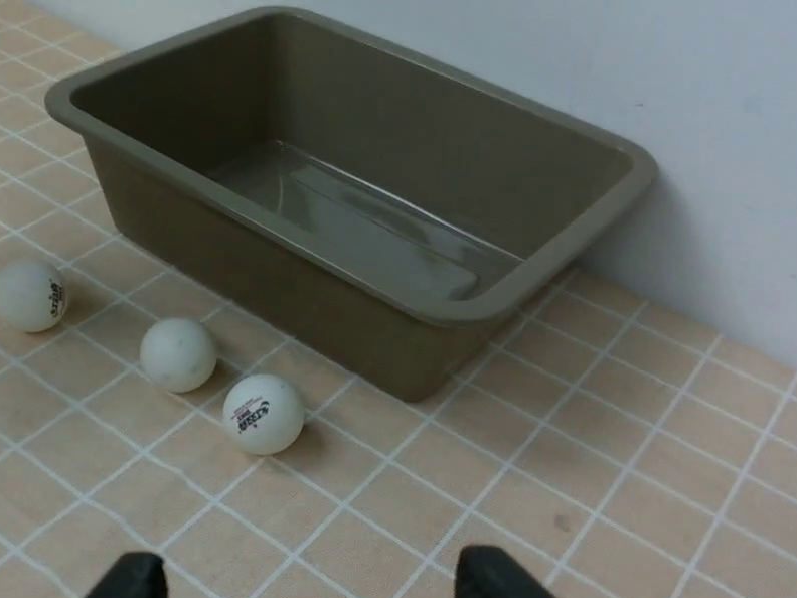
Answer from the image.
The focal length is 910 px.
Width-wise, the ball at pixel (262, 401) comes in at 4.0 cm.
